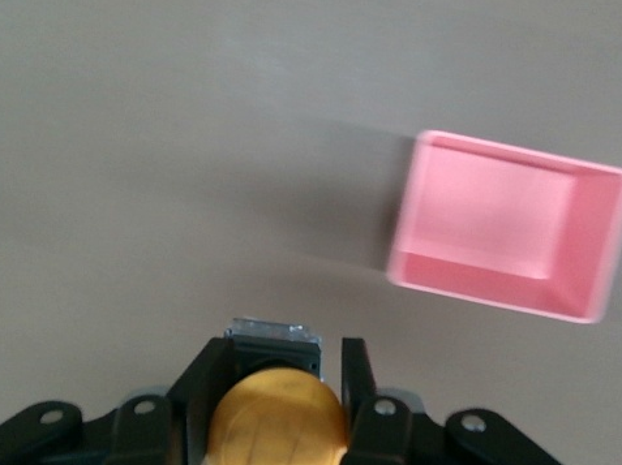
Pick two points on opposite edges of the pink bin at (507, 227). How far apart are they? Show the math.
Real span ≈ 15.7 cm
Edges: (402, 204), (619, 250)
Apparent span = √((619 − 402)² + (250 − 204)²) = 222 px
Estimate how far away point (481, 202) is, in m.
0.407
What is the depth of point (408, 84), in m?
0.401
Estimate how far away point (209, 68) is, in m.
0.405
